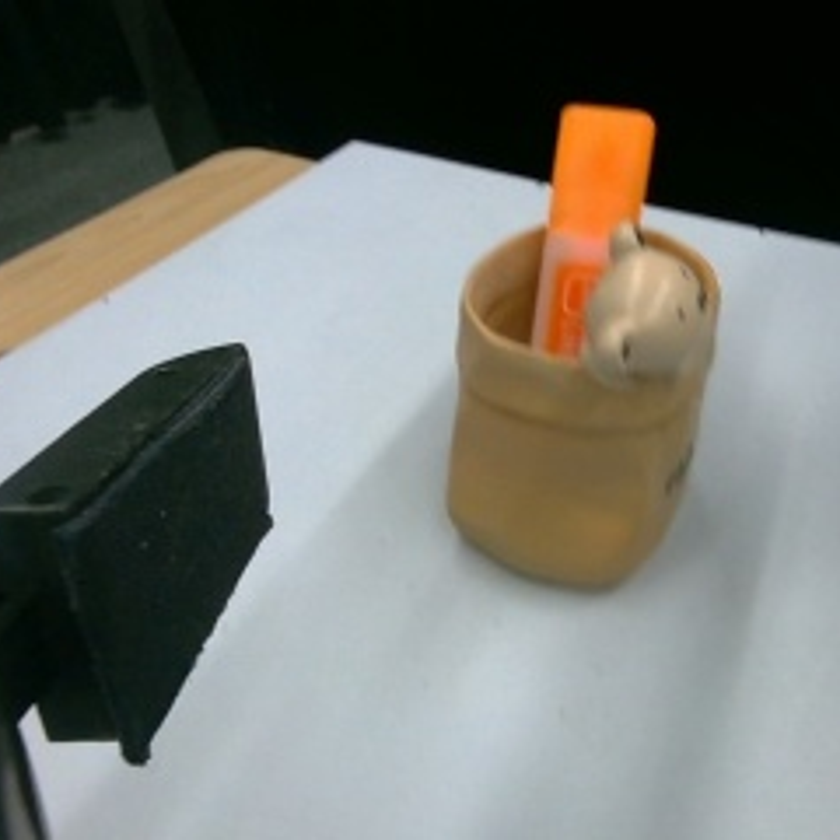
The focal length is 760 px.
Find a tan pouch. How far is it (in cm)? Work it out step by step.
Pixel: (568, 449)
Opposite edges: (458, 388), (695, 434)
Apparent size = √((695 − 458)² + (434 − 388)²) = 241 px
Real size ≈ 6.6 cm
Distance from the camera = focal length × real size / apparent size = 760 × 6.6 / 241 = 20.8 cm
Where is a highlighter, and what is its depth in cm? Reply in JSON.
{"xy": [607, 134], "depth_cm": 20.9}
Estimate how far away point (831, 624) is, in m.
0.218
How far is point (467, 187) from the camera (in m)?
0.428
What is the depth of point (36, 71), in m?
1.989
